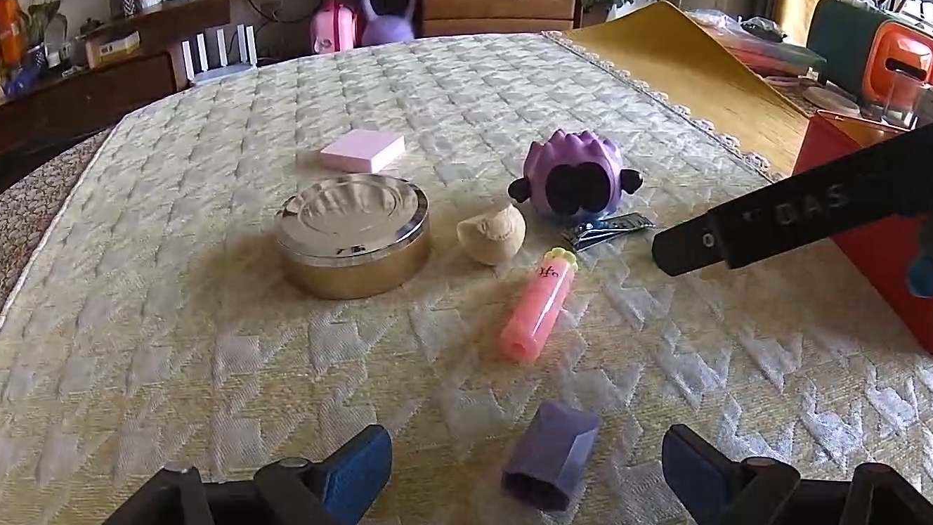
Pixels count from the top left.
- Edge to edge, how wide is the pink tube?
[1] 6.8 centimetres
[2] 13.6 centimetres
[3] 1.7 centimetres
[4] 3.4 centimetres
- [3]
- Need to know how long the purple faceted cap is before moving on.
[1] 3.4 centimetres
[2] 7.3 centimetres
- [1]
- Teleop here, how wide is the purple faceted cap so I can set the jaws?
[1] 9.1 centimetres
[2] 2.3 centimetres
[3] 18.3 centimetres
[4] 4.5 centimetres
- [2]
